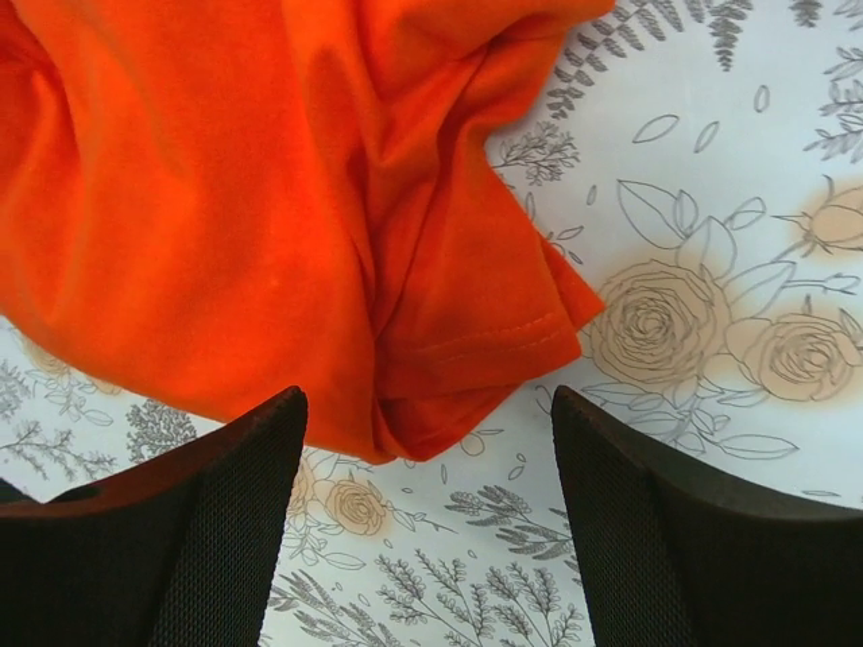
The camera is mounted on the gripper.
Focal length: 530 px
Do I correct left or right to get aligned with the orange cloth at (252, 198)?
Left

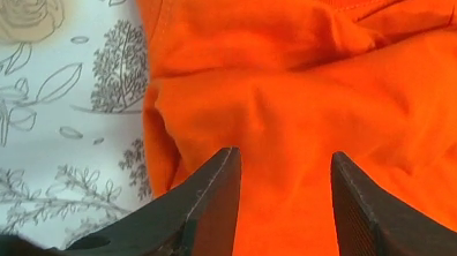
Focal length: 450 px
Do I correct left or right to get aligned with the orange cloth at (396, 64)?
Right

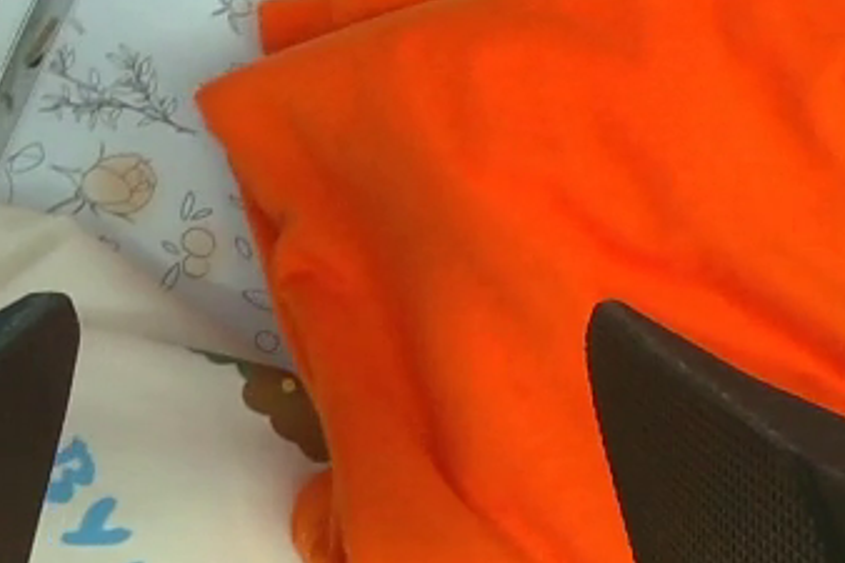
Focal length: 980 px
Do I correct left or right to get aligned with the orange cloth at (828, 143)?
Right

